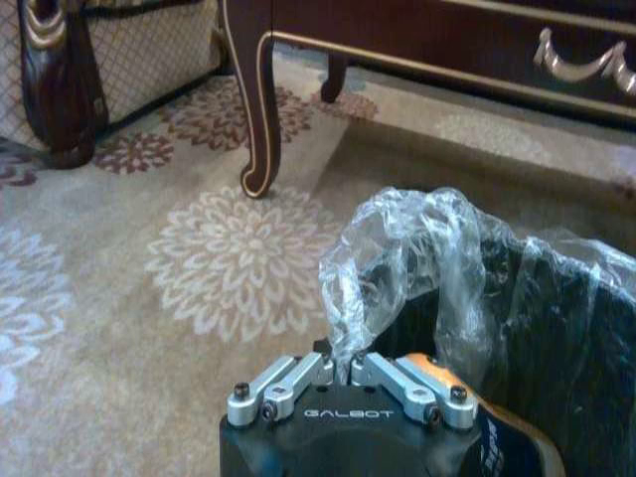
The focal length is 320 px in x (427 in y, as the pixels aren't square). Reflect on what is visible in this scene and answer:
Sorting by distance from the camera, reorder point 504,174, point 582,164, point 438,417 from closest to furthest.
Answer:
point 438,417
point 504,174
point 582,164

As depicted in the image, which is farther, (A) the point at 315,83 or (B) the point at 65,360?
(A) the point at 315,83

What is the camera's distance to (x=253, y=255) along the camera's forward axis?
710 mm

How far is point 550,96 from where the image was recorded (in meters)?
0.574

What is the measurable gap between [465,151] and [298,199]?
2.242 feet

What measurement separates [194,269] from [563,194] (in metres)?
1.119

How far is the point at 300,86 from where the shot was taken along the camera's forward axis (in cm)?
145.5

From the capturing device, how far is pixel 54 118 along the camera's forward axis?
777 millimetres

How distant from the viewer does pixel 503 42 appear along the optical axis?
1.835ft

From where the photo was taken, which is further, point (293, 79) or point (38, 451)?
point (293, 79)

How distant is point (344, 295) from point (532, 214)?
96.2cm

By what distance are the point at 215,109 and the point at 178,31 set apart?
0.733ft

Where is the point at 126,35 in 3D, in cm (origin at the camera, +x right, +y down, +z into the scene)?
(-56.7, -44.7, 92.9)

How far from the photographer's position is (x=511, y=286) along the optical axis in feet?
0.745

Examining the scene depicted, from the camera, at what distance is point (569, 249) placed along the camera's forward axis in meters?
0.227

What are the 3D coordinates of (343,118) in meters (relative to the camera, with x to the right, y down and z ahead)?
(0.084, -0.360, 1.267)

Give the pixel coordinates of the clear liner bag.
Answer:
[398, 258]

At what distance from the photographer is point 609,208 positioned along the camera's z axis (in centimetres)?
100.0
